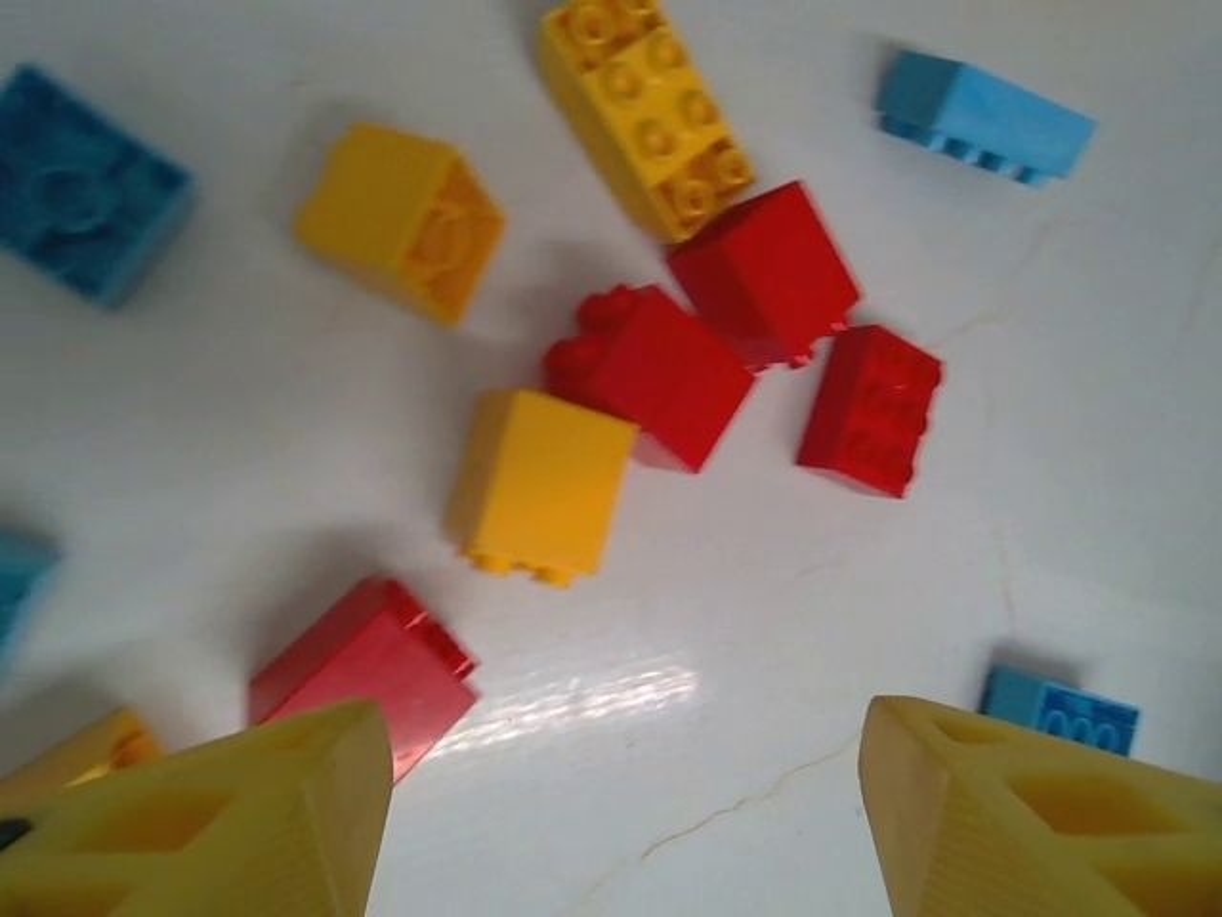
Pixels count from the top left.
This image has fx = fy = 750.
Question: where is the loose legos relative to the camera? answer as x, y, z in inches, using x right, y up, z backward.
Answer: (3.1, 0.6, -9.0)

